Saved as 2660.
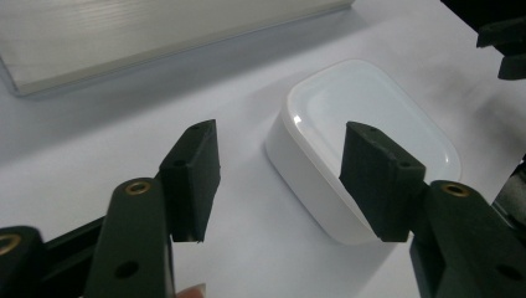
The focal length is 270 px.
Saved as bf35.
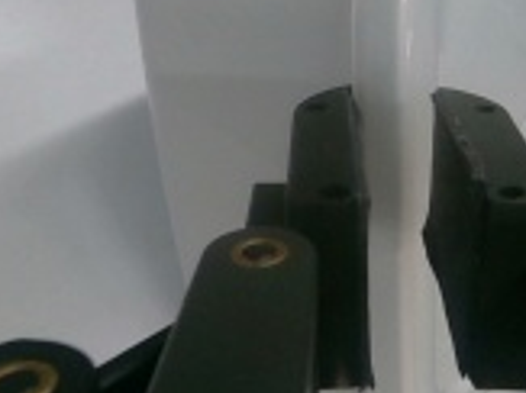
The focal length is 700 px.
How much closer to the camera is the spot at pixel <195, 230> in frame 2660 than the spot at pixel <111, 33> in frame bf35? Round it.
0.12 m
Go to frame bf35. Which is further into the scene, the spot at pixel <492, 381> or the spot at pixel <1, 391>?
the spot at pixel <492, 381>
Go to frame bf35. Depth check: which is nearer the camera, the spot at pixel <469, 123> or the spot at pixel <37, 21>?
the spot at pixel <469, 123>
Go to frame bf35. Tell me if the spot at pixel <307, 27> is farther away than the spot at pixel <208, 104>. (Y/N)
N
